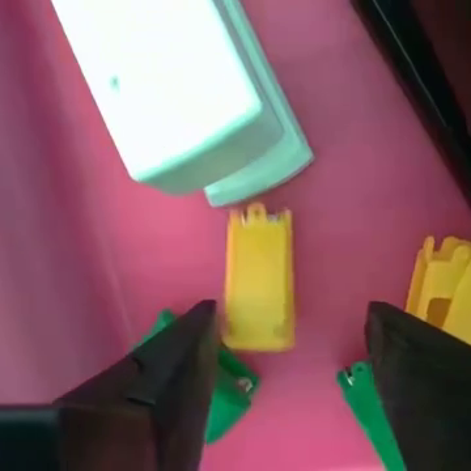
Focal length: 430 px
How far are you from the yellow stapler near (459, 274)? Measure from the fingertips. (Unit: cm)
About 4.4 centimetres.

